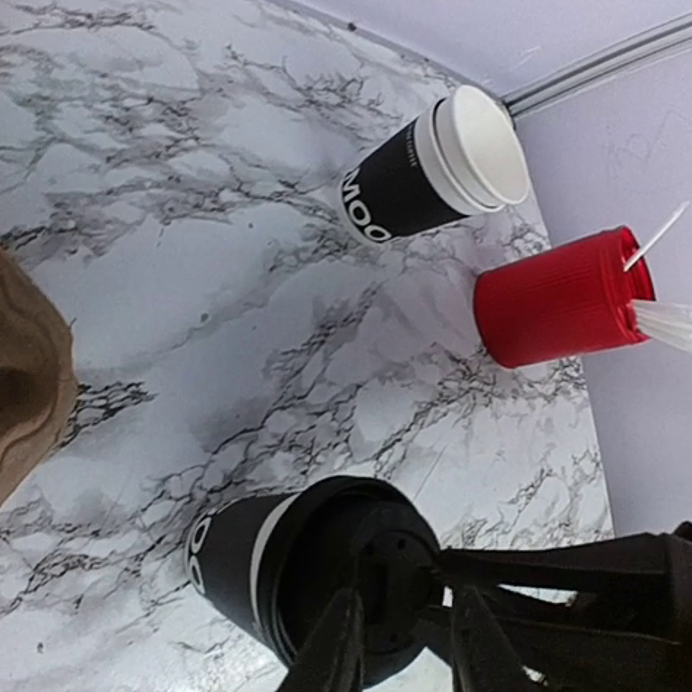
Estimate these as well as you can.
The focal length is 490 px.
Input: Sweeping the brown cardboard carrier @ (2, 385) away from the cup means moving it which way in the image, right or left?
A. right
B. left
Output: B
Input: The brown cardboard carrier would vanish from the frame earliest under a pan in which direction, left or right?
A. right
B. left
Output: A
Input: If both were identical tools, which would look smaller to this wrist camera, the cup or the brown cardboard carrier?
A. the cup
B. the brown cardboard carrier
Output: A
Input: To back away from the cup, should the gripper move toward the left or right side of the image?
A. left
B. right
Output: A
